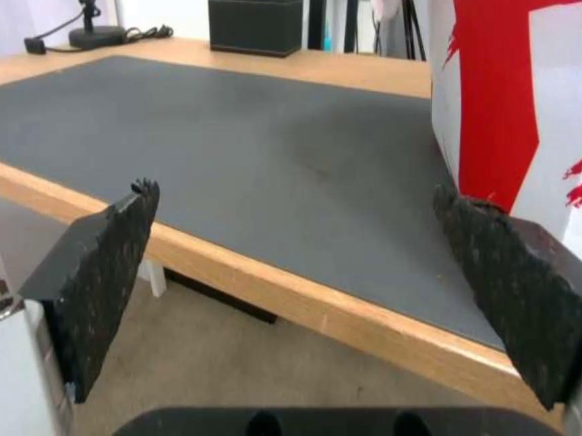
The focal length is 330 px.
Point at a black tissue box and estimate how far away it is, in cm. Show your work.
Pixel: (264, 25)
Edges: (209, 24), (301, 26)
Apparent size = sqrt((301 - 209)^2 + (26 - 24)^2) = 92 px
Actual size ≈ 22.5 cm
Distance from the camera = focal length * actual size / apparent size = 330 * 22.5 / 92 = 80.7 cm
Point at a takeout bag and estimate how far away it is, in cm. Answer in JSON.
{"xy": [510, 10], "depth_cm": 17.2}
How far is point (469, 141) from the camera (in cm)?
21.8
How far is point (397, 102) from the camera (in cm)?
51.2
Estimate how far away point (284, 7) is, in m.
0.722
